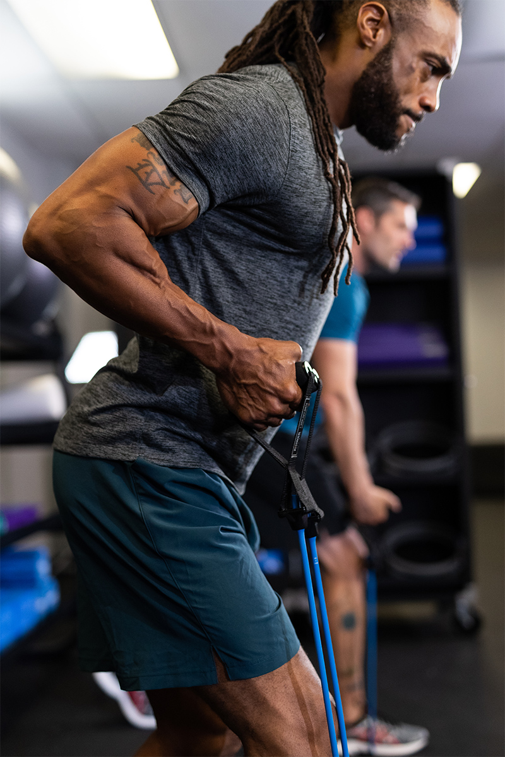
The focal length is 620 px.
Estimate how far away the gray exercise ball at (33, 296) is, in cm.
234.6
